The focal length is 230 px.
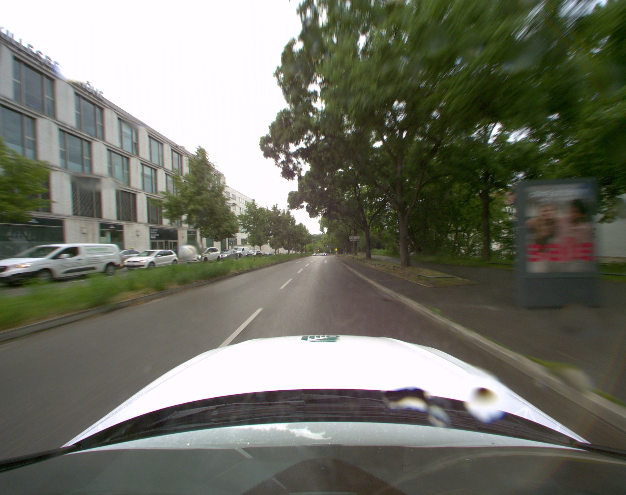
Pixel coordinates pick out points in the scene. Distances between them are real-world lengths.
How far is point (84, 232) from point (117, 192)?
19.6 feet

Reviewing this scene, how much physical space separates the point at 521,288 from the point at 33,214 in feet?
65.8

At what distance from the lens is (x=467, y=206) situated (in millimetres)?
19082

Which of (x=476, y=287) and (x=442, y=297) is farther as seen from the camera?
(x=476, y=287)

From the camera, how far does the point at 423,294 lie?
21.9 ft

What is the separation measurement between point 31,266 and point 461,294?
53.7ft

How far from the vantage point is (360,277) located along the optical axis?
11951mm

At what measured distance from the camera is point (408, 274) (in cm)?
1007

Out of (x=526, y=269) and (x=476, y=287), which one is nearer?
(x=526, y=269)

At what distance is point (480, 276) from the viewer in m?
9.18

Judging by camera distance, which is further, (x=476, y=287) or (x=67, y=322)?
(x=476, y=287)

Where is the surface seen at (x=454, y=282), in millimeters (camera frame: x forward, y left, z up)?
(7782, -4552, -1192)

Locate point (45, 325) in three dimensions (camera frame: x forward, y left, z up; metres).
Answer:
(4.66, 5.41, -1.55)

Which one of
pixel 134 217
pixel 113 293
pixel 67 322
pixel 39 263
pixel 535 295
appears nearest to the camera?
pixel 535 295

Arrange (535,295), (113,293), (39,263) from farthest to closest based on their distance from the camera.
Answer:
(39,263)
(113,293)
(535,295)

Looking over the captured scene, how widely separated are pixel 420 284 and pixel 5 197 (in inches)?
757

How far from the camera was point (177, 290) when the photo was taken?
8.59 m

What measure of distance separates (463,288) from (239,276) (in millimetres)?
10718

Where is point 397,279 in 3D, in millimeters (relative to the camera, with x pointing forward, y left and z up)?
(9760, -3356, -1369)

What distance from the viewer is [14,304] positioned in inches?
199

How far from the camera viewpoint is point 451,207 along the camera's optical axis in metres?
19.0

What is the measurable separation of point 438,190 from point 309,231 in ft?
155

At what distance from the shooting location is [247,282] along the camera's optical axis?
35.8ft
